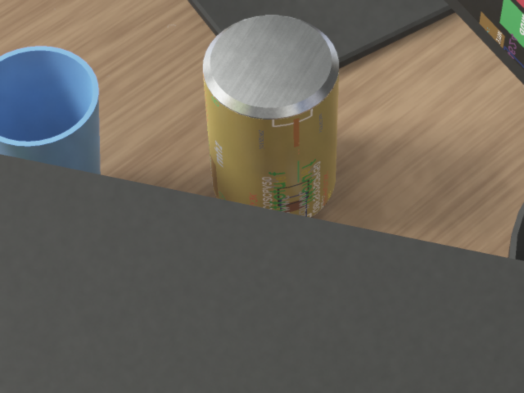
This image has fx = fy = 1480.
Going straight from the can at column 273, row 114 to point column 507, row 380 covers 0.341 meters.
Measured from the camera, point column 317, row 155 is 0.823 meters away.
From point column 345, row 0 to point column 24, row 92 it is 0.239 meters.
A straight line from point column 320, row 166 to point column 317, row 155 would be 0.013 meters long.
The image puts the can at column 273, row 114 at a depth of 0.781 meters.
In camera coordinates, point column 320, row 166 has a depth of 0.835 meters.
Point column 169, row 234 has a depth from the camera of 0.497 meters.
